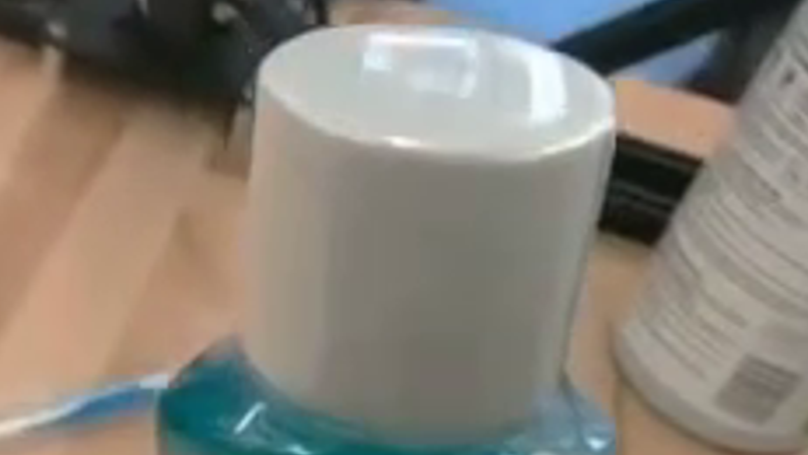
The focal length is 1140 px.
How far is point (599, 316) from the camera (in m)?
0.550
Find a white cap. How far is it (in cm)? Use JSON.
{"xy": [435, 131], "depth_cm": 6.8}
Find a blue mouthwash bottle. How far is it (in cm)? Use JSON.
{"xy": [386, 453], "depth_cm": 7.7}
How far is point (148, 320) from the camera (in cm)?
48.4
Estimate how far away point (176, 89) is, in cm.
60.8
